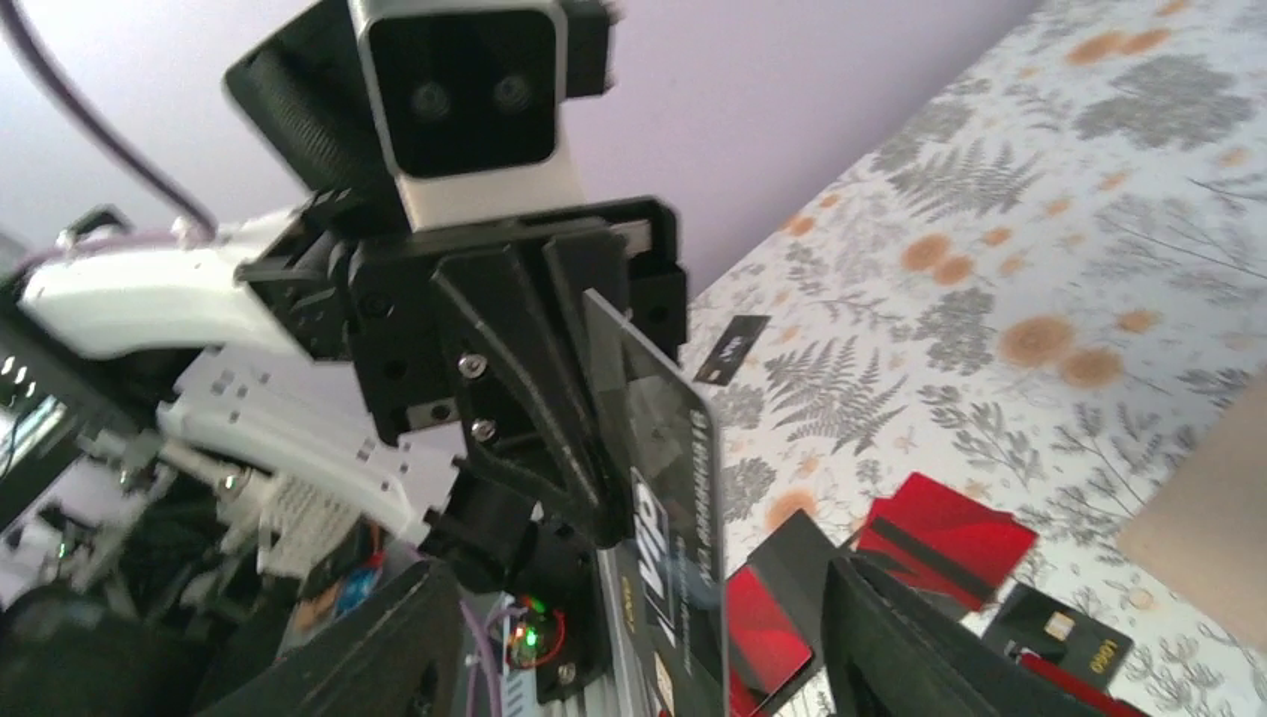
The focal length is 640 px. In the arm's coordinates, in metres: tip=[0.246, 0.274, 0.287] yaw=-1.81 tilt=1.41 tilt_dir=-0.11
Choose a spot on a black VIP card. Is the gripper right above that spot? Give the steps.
Black VIP card: pixel (658, 424)
Going straight down, the gripper lands at: (676, 612)
Offset right in the picture ≈ 0.014 m, after correcting for the viewing angle (in raw pixels, the point is left of the landing spot)
Offset up in the picture ≈ 0.015 m
Picture right, in the arm's axes = (cos(yaw), sin(yaw)) = (cos(-1.81), sin(-1.81)) = (-0.237, -0.972)
Picture up, in the arm's axes = (-sin(yaw), cos(yaw)) = (0.972, -0.237)
Move = offset right × picture right + offset up × picture up = 0.014 × (-0.237, -0.972) + 0.015 × (0.972, -0.237) = (0.011, -0.017) m
New position = tip + move = (0.246, 0.274) + (0.011, -0.017) = (0.257, 0.257) m
Distance to move = √(0.011² + (-0.017)²) = 0.02025 m
Lined up (within 0.02 m)? 0.02025 ≥ 0.02, so no
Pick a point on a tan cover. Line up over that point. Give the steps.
Tan cover: pixel (1194, 538)
Going straight down, the gripper lands at: (676, 612)
Offset right in the picture ≈ 0.093 m
Offset up in the picture ≈ 0.124 m
Picture right, in the arm's axes = (cos(yaw), sin(yaw)) = (cos(-1.81), sin(-1.81)) = (-0.237, -0.972)
Picture up, in the arm's axes = (-sin(yaw), cos(yaw)) = (0.972, -0.237)
Move = offset right × picture right + offset up × picture up = 0.093 × (-0.237, -0.972) + 0.124 × (0.972, -0.237) = (0.098, -0.120) m
New position = tip + move = (0.246, 0.274) + (0.098, -0.120) = (0.344, 0.154) m
Distance to move = √(0.098² + (-0.120)²) = 0.155 m
Lined up before the move (within 0.02 m)? 0.155 ≥ 0.02, so no
